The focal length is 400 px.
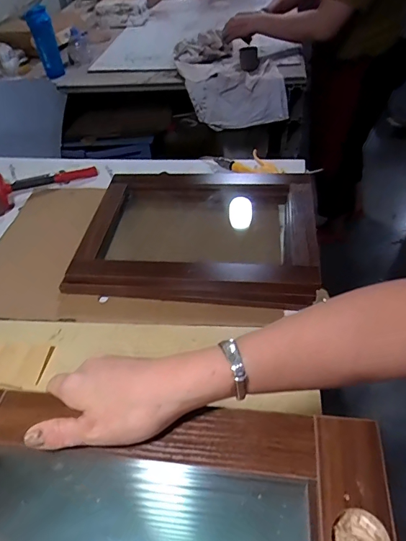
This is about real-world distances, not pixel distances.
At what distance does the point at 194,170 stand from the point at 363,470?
3.262 ft

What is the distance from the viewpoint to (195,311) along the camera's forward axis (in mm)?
756

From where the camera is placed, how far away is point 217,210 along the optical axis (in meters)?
0.987

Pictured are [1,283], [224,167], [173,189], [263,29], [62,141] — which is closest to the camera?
[1,283]

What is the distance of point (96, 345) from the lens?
0.691 m

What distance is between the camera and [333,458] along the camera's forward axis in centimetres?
28.2

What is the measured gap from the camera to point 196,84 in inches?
61.36

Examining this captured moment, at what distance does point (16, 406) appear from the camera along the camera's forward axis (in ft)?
1.100

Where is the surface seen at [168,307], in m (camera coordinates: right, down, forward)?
(-0.067, 0.071, 0.768)

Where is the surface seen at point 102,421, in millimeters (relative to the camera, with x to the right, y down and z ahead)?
(-72, 109, 289)

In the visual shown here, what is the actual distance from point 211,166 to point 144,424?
93.2 cm

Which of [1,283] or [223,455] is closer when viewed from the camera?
[223,455]

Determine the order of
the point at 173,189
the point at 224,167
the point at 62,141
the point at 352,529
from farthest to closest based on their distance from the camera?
the point at 62,141
the point at 224,167
the point at 173,189
the point at 352,529

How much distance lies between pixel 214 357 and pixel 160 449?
0.078 m

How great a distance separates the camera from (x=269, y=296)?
0.725 meters

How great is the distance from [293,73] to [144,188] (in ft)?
3.005

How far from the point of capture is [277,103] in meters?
1.588

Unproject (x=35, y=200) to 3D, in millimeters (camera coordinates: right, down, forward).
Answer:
(-436, -183, 1049)

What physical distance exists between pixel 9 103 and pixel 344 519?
5.480 feet

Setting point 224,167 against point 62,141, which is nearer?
point 224,167

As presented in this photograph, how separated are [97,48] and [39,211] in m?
1.296

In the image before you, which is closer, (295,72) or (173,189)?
(173,189)

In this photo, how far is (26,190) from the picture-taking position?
1.107 metres
